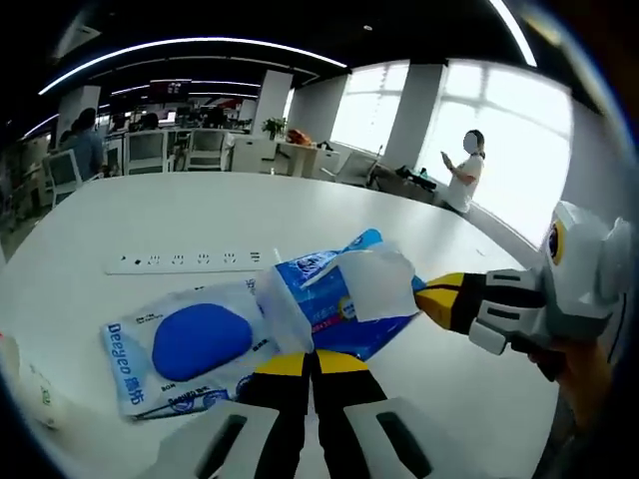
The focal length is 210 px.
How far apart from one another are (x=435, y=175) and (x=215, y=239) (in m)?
2.48

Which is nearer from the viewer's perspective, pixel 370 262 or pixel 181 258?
pixel 370 262

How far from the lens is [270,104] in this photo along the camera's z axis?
4.21 meters

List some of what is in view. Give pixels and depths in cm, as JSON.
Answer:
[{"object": "white table", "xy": [200, 215], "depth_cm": 40.7}, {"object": "blue tissue pack", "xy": [334, 304], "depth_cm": 12.2}, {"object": "white tissue", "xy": [377, 281], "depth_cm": 13.1}, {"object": "socket strip", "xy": [185, 260], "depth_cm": 28.0}]

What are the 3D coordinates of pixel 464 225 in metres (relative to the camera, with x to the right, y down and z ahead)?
(0.951, -0.178, 1.111)

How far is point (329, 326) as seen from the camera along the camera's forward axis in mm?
117

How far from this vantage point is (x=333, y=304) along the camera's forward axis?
122mm

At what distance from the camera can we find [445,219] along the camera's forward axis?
1032 millimetres

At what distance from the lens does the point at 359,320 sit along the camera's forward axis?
4.76 inches

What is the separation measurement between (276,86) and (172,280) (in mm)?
5630

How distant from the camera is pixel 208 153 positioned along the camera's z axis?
2.04 meters

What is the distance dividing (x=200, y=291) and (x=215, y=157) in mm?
2480

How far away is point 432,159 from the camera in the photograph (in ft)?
6.76

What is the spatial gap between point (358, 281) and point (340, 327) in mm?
30

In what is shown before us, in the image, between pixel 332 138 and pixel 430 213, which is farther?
pixel 332 138

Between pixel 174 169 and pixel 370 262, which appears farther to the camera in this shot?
pixel 174 169

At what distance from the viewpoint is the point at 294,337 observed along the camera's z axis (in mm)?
122

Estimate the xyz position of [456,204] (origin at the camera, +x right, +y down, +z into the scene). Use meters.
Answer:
(1.299, -0.451, 1.615)
